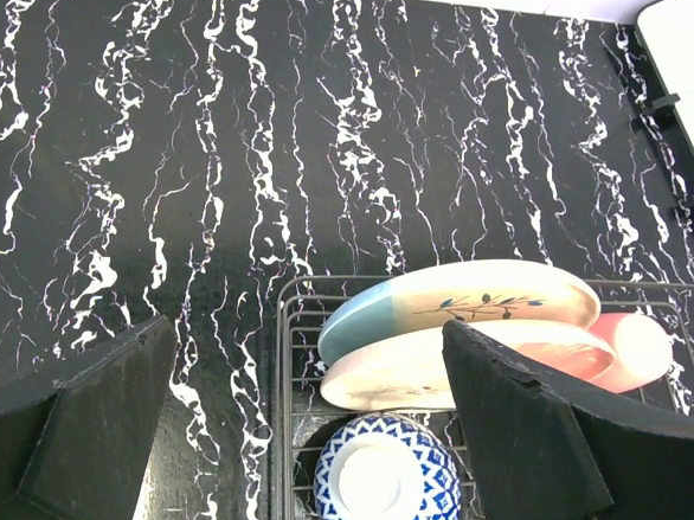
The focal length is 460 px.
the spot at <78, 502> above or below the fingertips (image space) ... below
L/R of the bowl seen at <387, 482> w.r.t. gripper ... right
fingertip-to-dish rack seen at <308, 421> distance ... 29.8 centimetres
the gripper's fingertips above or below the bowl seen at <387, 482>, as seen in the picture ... above
